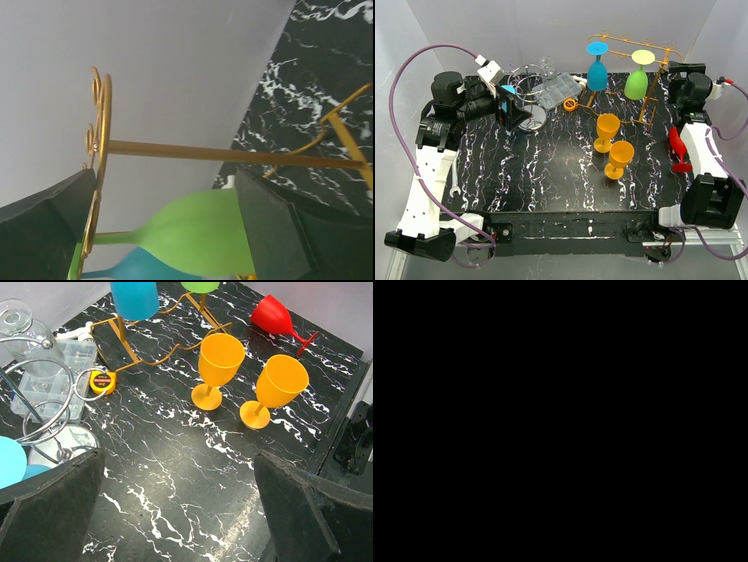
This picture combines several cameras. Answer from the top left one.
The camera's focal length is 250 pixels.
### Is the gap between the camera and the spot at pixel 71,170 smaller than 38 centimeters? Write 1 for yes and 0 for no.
0

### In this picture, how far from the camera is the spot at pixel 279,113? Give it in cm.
47.3 centimeters.

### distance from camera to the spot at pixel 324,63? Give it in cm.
39.6 centimeters.

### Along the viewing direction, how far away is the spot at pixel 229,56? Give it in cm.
48.4 centimeters.

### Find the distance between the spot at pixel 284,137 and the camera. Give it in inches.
18.1 inches.

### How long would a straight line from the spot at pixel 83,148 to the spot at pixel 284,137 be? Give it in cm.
38.2 centimeters.

